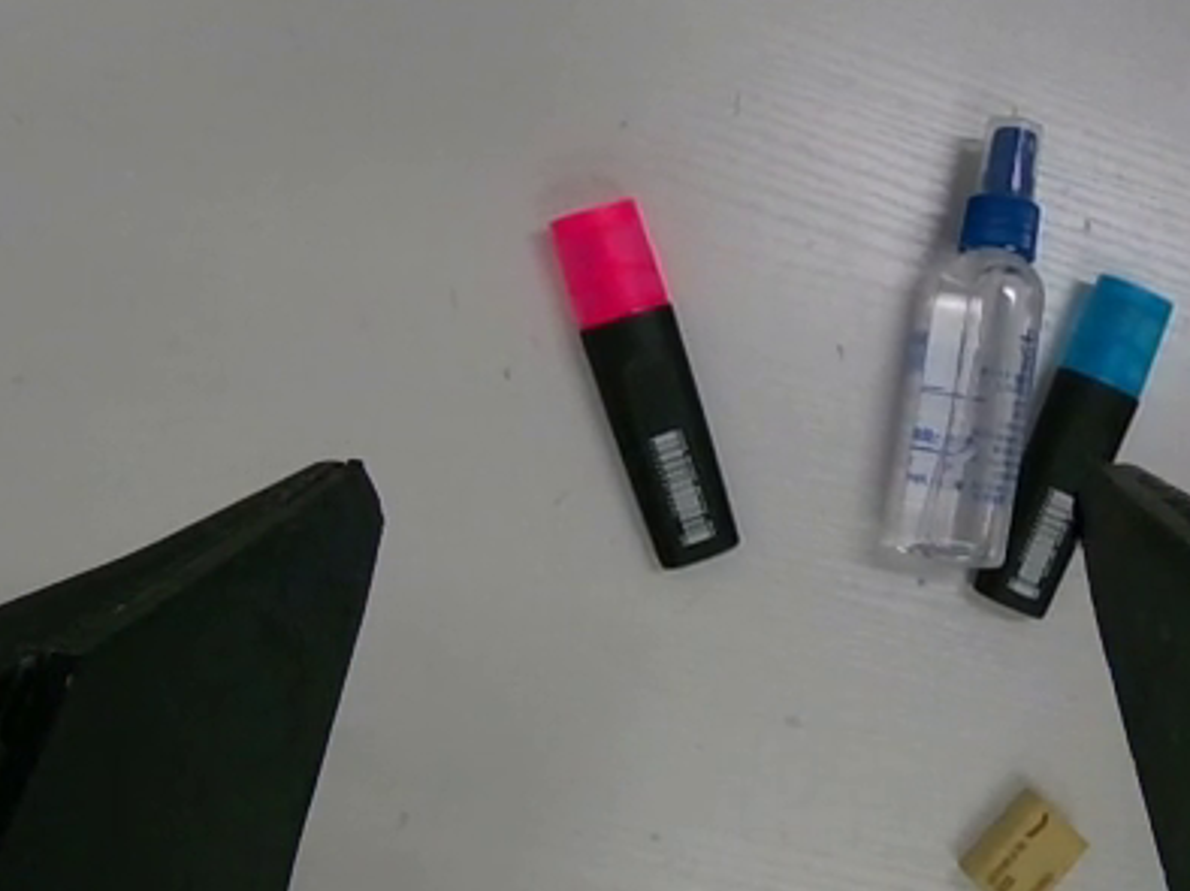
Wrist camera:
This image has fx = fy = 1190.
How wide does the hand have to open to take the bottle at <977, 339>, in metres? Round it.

about 0.04 m

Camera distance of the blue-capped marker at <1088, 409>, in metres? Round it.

about 0.35 m

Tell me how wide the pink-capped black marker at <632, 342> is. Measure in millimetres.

about 26 mm

